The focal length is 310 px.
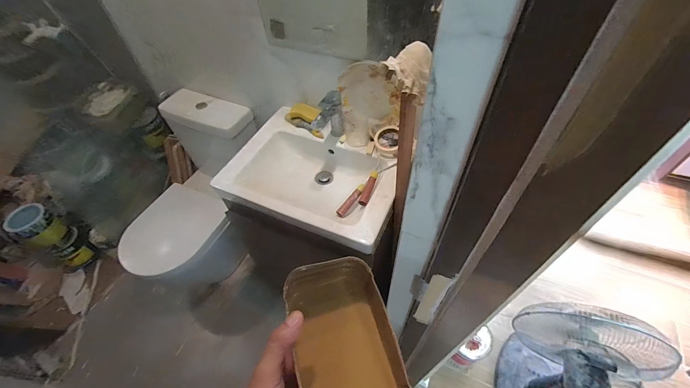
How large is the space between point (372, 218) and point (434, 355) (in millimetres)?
368

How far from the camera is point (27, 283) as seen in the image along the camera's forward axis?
1995 mm

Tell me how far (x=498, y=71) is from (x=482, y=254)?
0.696 feet

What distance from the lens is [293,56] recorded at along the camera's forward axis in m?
1.128

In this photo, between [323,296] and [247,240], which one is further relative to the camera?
[247,240]

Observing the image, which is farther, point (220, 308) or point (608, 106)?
point (220, 308)

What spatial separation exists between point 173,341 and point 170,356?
7.0cm

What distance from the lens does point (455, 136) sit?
0.288 metres

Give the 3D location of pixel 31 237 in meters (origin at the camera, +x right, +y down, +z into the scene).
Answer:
(-1.914, 0.263, 1.866)

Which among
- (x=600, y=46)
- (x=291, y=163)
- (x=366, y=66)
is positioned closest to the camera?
(x=600, y=46)

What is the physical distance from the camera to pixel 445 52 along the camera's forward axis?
0.770 ft

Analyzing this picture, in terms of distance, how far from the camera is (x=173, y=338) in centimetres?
155.2

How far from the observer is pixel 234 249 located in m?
1.594

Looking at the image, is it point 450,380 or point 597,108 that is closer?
point 597,108

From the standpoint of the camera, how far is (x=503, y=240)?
317 mm

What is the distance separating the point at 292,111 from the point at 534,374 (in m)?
1.432

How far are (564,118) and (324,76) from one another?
4.056ft

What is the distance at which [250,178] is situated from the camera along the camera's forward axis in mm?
1028

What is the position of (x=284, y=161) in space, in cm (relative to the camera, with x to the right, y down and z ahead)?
(-21.3, -11.6, 107.3)

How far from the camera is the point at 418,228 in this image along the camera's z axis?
0.421m

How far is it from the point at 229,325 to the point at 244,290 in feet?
0.636

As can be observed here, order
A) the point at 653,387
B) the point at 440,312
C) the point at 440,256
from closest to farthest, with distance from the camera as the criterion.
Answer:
the point at 440,256 → the point at 440,312 → the point at 653,387

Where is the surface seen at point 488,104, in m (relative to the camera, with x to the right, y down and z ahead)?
(0.117, -0.073, 0.250)
